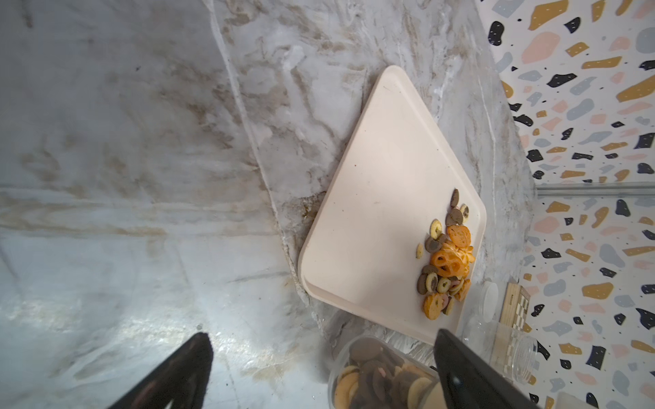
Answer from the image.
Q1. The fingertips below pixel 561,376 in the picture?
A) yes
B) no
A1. B)

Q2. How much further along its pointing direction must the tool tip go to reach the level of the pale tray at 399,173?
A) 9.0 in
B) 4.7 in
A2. A)

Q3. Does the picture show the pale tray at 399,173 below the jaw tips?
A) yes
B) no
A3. B)

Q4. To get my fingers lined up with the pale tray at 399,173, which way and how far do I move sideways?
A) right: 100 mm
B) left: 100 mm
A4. A)

